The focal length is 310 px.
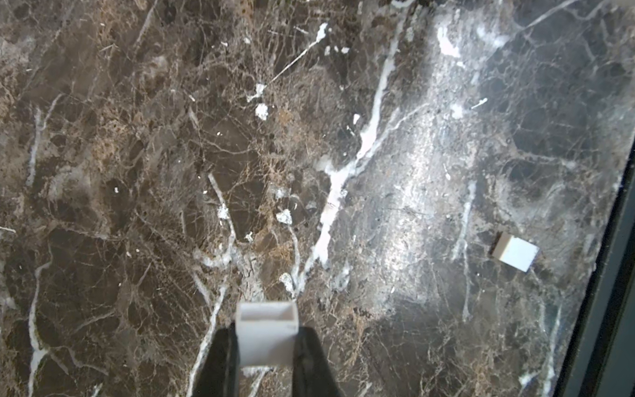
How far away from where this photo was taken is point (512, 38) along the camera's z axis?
7.79 inches

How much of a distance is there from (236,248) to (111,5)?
16.2 cm

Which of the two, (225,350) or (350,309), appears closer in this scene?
(225,350)

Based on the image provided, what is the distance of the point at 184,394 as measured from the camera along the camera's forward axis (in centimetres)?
21.0

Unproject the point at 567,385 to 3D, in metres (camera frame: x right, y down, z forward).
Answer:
(0.152, 0.107, 0.237)

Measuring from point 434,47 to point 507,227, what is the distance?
0.368 feet

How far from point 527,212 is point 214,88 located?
0.670 feet

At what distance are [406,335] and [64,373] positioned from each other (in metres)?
0.231

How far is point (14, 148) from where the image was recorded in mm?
170

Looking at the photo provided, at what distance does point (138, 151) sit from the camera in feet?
0.591

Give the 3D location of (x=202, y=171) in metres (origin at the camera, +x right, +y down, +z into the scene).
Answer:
(-0.073, -0.016, 0.187)

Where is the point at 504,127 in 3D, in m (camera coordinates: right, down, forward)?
(0.109, -0.041, 0.206)

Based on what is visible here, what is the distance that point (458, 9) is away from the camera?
0.191 metres

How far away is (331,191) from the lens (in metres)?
0.199

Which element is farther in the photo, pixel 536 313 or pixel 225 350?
pixel 536 313

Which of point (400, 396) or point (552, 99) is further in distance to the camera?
point (400, 396)

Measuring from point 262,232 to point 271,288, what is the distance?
3.5 centimetres

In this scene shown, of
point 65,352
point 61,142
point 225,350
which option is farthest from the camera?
point 65,352

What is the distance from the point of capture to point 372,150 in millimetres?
198

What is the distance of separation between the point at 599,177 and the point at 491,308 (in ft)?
0.318

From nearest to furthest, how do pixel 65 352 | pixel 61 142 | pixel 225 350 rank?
pixel 225 350, pixel 61 142, pixel 65 352

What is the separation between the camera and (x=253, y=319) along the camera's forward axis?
0.094 meters

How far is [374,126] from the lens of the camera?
196 millimetres
